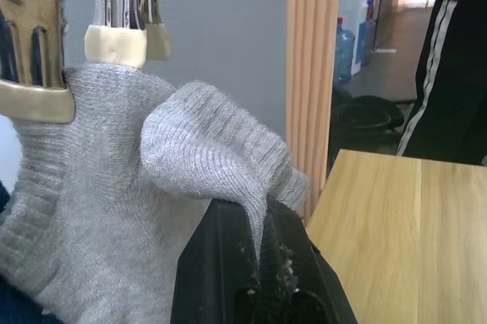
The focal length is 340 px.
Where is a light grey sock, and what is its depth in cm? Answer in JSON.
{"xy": [199, 144], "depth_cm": 8.9}
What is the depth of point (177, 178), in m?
0.09
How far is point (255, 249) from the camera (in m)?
0.07
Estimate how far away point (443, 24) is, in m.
0.86
